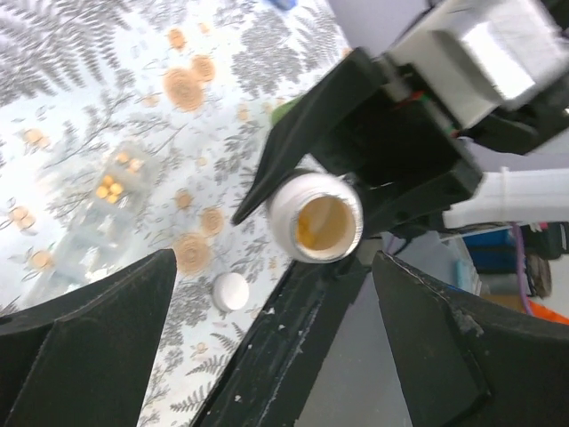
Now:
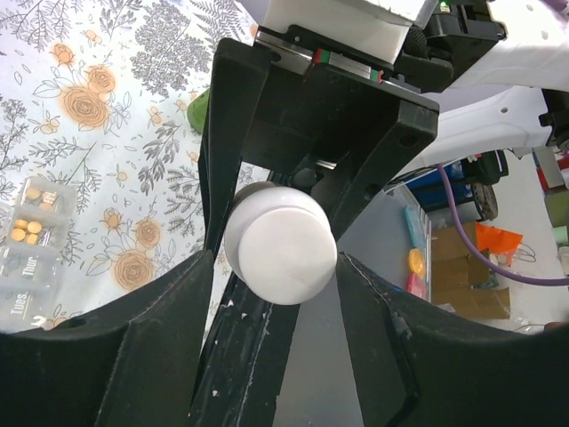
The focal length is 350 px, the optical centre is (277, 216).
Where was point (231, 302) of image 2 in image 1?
[272, 311]
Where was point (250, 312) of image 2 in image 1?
[288, 326]
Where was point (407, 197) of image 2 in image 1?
[462, 250]
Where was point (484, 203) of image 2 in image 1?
[538, 278]
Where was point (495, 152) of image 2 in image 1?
[561, 226]
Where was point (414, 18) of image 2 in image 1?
moved
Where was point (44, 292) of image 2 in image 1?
[111, 251]
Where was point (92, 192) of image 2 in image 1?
[171, 169]
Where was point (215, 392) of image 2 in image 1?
[238, 397]
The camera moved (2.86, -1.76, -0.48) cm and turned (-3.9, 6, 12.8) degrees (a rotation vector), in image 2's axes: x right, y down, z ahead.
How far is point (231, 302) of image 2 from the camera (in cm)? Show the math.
Same point in image 1: (272, 311)
Lens distortion: small
Corrected for the turn = (272, 311) rotated by (3.9, -6, -12.8) degrees = (254, 289)
Parallax in x = 254 - 231 = 23 px
Pixels from centre = 254 - 277 = -23 px
Depth = (focal length * move right - pixels from centre * move ahead) / parallax = (350 * 2.86 - (-23) * (-0.48)) / 23 = (1001 - 11.04) / 23 = 989.96 / 23 = 43.0 cm
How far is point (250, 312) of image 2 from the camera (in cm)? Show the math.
Same point in image 1: (288, 326)
Lens distortion: small
Corrected for the turn = (288, 326) rotated by (3.9, -6, -12.8) degrees = (273, 299)
Parallax in x = 273 - 250 = 23 px
Pixels from centre = 273 - 277 = -4 px
Depth = (focal length * move right - pixels from centre * move ahead) / parallax = (350 * 2.86 - (-4) * (-0.48)) / 23 = (1001 - 1.92) / 23 = 999.08 / 23 = 43.4 cm
